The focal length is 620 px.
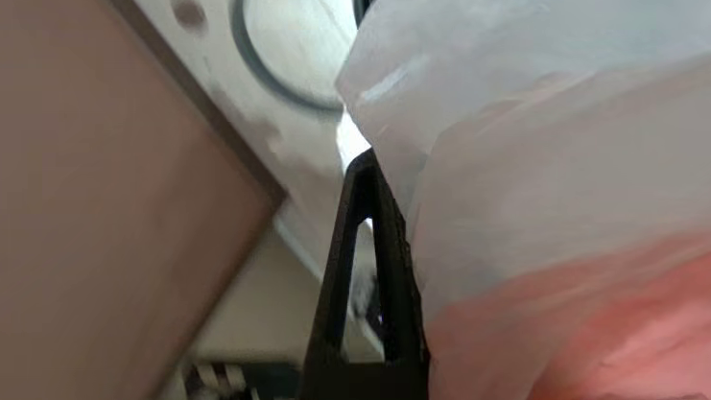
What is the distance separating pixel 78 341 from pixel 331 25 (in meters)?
0.55

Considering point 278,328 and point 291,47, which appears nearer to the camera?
point 291,47

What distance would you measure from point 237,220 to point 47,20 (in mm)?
423

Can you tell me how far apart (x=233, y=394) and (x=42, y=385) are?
0.27m

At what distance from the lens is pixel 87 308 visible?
2.784 feet

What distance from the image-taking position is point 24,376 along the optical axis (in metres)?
0.78

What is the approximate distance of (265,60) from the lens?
95.0 cm

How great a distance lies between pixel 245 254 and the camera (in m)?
1.07

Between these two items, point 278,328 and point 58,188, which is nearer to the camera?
point 58,188

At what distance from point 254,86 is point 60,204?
345mm

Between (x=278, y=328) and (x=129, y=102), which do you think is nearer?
(x=129, y=102)

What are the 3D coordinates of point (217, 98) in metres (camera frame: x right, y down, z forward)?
(-0.238, -0.173, 1.053)

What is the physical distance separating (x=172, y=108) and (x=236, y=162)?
0.486 ft

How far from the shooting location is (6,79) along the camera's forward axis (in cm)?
80.7

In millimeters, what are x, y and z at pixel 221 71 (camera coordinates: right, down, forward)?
(-221, -209, 1005)

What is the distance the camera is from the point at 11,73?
2.665 ft

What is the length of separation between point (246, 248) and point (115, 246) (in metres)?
0.24

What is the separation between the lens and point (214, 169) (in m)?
1.05

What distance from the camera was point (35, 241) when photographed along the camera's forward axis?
80.6cm

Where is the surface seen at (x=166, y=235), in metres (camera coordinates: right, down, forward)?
(-0.295, 0.055, 0.958)

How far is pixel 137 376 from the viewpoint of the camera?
0.89 metres
